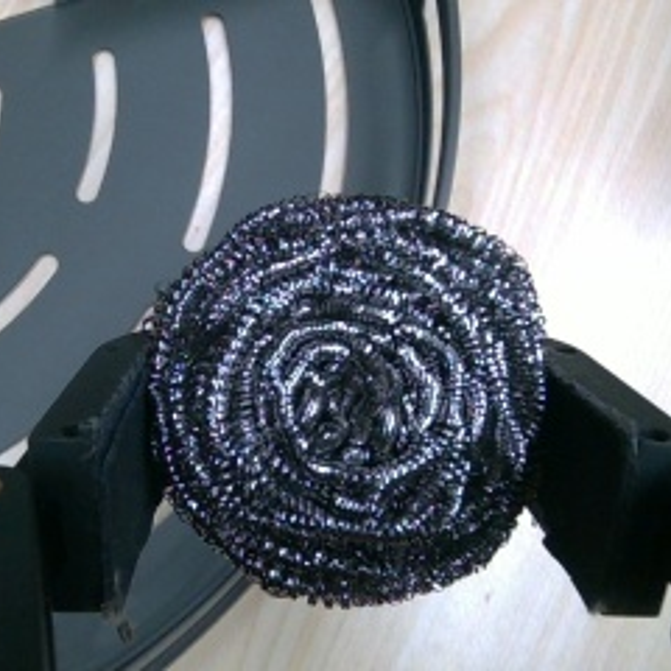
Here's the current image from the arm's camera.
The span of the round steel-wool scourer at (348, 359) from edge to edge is 5 cm.
